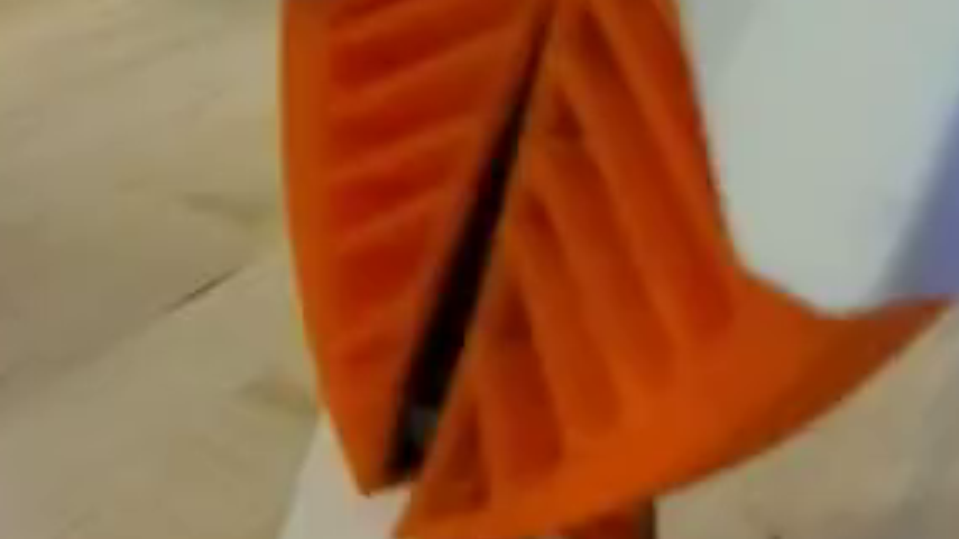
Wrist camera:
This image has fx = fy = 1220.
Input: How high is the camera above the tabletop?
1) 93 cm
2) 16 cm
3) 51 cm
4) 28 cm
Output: 4
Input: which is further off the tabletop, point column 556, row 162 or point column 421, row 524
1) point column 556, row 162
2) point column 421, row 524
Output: 1
